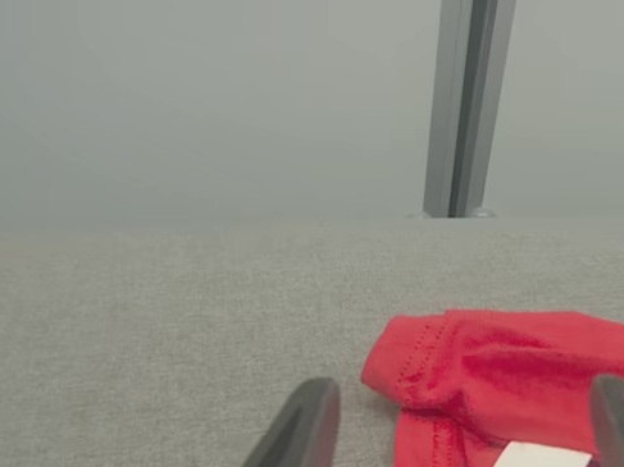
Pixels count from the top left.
Which sits closer to the camera, the surface at [24, 197] or the surface at [310, 238], in this frame? the surface at [310, 238]
Tell me the distance between the surface at [310, 238] and the surface at [139, 320]. I need it in mm. ~111 mm
How much larger is the depth of the surface at [94, 87] than that of the surface at [139, 320] in mm? ~335 mm
